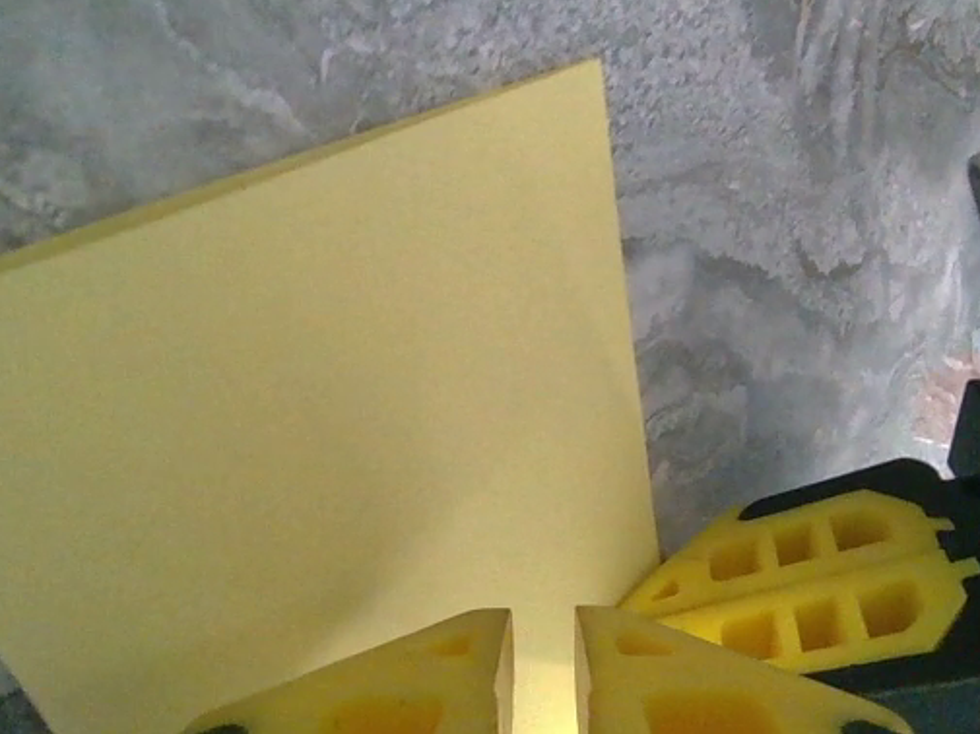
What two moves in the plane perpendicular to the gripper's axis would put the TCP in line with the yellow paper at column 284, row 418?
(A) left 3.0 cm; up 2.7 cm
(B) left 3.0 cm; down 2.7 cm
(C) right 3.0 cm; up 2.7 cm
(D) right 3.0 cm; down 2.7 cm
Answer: (A)
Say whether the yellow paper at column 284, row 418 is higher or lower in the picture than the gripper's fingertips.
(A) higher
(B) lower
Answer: (A)
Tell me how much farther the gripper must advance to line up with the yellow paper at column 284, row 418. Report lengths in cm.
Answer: 0.9 cm
